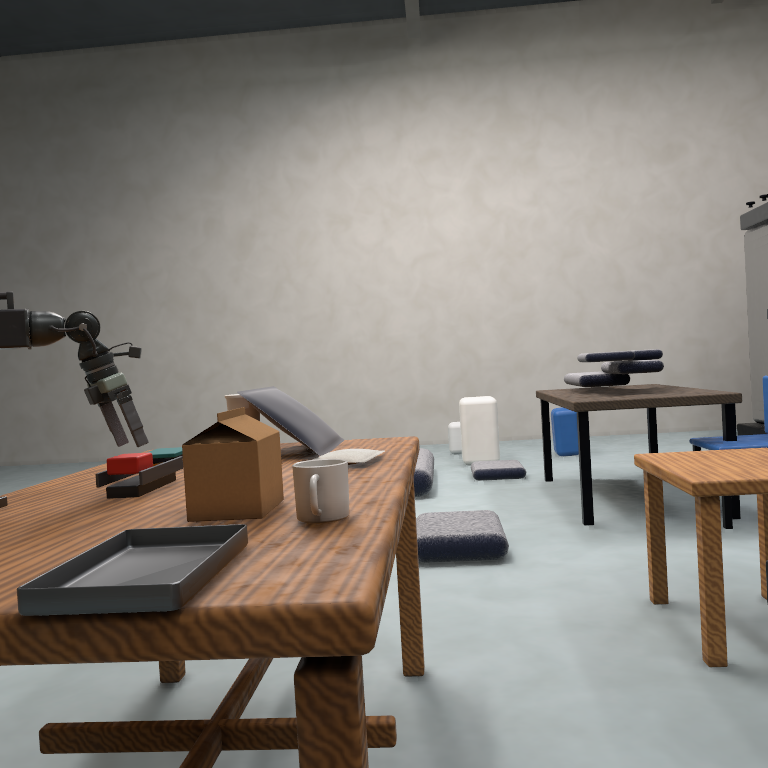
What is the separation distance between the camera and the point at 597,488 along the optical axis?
17.984ft

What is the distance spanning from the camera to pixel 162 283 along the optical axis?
9.25 meters

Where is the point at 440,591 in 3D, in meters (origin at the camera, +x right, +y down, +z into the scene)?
(0.252, 0.926, 3.251)

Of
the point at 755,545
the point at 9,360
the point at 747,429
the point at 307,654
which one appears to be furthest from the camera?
the point at 9,360

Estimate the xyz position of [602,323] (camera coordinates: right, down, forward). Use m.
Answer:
(2.653, -0.734, 8.847)

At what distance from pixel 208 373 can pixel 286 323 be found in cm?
118.5

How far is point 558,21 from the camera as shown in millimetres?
8777

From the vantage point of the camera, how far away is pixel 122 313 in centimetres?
930.1

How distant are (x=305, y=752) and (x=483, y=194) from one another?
28.411ft

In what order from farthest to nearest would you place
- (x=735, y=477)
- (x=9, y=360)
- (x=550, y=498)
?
(x=9, y=360), (x=550, y=498), (x=735, y=477)

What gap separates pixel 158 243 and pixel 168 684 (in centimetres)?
765.3

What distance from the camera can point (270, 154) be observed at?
357.99 inches

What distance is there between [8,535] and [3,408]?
9.32m

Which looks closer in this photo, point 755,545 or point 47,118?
point 755,545

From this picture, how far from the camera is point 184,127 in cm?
916.5

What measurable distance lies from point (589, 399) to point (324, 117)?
6.06m

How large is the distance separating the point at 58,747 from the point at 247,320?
7756 mm

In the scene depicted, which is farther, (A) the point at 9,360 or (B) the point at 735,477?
(A) the point at 9,360

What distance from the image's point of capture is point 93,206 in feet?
30.47

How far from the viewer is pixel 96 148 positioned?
30.382 feet

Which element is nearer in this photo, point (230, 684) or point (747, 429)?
point (230, 684)

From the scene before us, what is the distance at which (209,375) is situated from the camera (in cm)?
923.9

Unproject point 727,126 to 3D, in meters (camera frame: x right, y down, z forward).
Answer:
(4.084, -3.062, 8.665)
